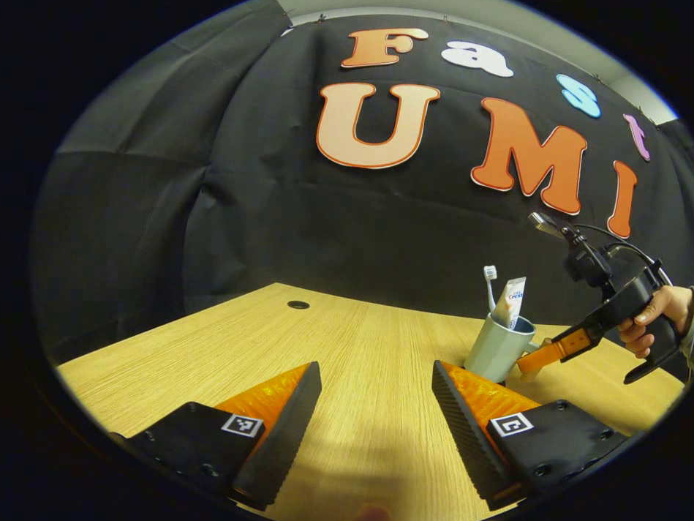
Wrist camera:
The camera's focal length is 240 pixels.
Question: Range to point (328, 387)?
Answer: ~28.0 cm

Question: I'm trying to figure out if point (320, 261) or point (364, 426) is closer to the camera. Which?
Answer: point (364, 426)

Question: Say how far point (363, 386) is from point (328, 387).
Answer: ~4.9 cm

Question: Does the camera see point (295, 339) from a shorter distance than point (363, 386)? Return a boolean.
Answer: false

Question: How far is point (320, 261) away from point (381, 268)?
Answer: ~17.3 cm

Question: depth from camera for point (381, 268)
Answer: ~63.2 cm

